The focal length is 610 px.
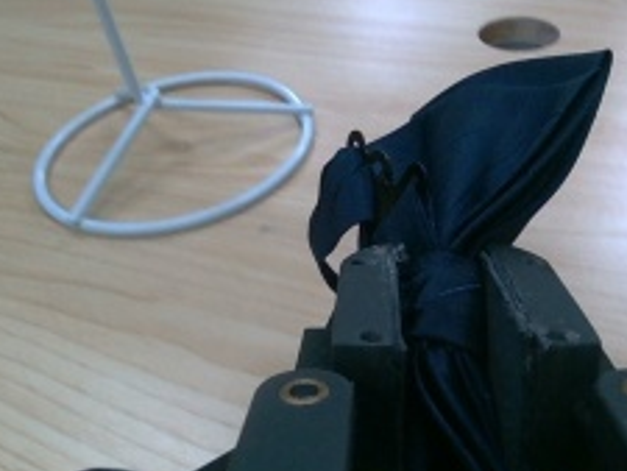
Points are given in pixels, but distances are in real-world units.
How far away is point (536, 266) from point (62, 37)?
43.1cm

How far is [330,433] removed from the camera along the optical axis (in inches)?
2.51

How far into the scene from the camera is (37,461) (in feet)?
0.63

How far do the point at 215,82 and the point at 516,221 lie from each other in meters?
0.28

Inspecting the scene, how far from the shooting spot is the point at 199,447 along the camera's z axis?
0.19 meters

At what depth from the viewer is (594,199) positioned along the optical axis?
24.1 cm

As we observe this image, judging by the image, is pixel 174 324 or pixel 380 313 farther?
pixel 174 324

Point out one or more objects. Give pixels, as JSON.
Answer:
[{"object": "bow tie", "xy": [486, 143]}]

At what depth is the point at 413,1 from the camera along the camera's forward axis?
418 mm

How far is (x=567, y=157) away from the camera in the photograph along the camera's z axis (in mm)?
108

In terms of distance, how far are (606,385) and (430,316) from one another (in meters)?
0.03

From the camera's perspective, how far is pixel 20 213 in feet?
0.97

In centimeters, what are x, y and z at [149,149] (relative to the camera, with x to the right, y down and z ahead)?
(-8.1, -4.3, 32.1)

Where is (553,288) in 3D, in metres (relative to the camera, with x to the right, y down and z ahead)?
(0.035, 0.008, 0.086)

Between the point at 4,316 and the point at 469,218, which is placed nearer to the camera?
the point at 469,218

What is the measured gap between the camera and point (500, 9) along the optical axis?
391 millimetres

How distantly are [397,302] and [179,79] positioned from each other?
0.31 meters

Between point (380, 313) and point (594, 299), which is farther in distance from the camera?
point (594, 299)
